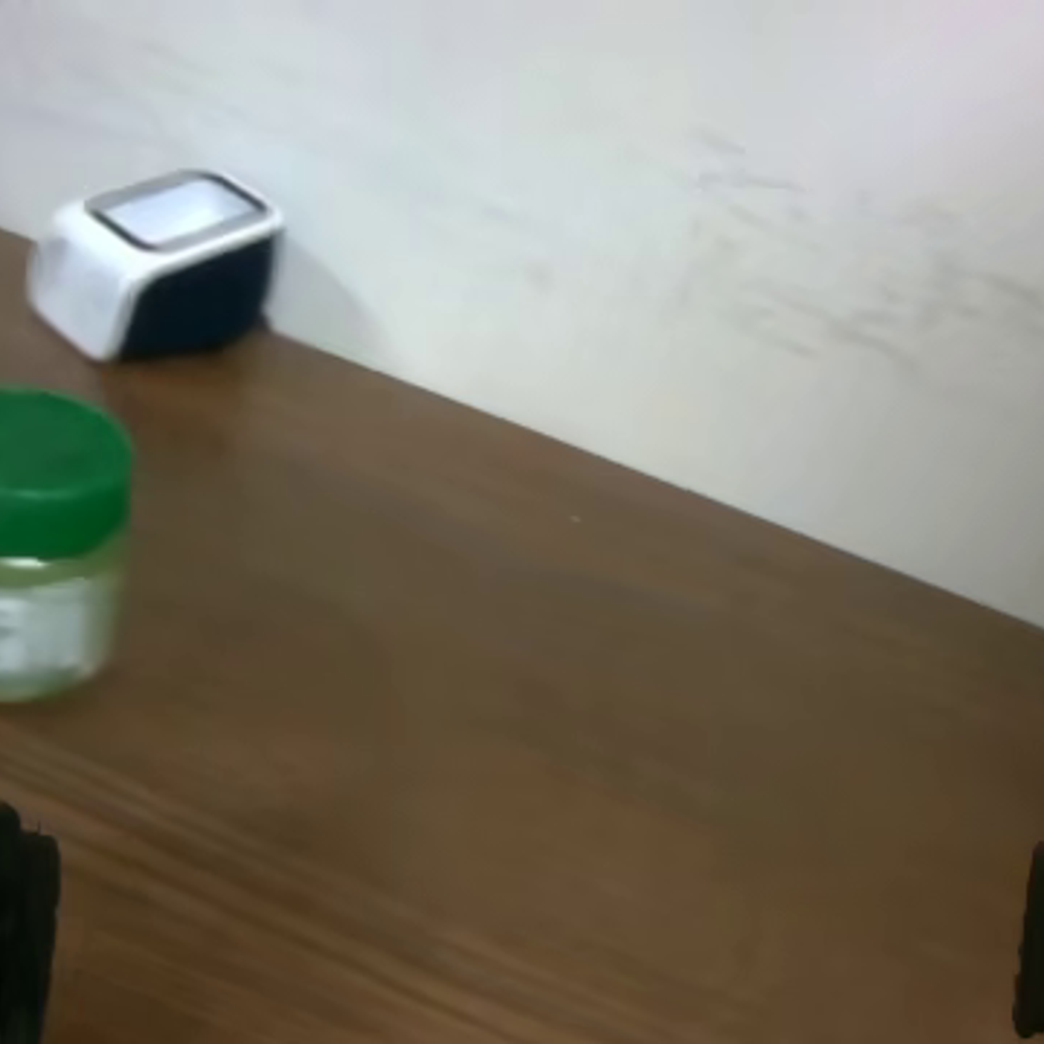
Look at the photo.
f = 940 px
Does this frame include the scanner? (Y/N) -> Y
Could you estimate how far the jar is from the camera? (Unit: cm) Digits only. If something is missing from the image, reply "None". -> 26.9
